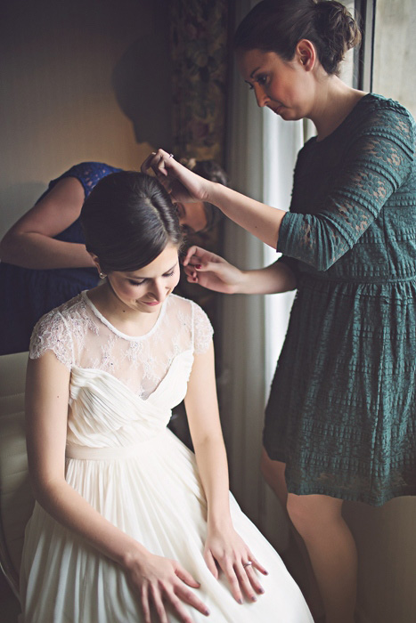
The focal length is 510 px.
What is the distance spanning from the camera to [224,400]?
218 cm

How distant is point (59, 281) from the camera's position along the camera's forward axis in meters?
1.53

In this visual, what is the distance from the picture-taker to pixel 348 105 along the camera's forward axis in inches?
47.1

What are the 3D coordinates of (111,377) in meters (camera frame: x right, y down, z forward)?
(-0.21, 0.15, 1.13)

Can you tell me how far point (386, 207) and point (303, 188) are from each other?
10.8 inches

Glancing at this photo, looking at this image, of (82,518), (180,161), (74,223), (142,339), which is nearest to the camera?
(82,518)

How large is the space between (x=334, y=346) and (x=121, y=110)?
3.41 ft

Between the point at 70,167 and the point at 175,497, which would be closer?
the point at 175,497

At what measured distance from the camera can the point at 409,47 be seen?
5.17 ft

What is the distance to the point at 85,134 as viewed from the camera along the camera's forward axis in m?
1.59

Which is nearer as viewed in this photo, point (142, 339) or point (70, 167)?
point (142, 339)

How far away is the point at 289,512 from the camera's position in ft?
4.71

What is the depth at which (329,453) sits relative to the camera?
1269 mm

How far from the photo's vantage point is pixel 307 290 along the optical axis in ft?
4.33

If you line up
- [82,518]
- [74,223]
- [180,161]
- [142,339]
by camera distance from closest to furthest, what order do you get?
[82,518] → [142,339] → [74,223] → [180,161]

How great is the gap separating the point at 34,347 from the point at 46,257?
0.49 meters

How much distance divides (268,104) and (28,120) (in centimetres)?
72

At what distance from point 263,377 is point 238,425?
0.86 feet

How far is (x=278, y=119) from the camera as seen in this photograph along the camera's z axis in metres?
1.71

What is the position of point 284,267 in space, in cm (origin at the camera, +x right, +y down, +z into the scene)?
(22, -13, 146)

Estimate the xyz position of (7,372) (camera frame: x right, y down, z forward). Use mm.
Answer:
(-510, 155, 1306)

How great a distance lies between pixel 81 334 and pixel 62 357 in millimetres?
75

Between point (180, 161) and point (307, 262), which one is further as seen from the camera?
point (180, 161)
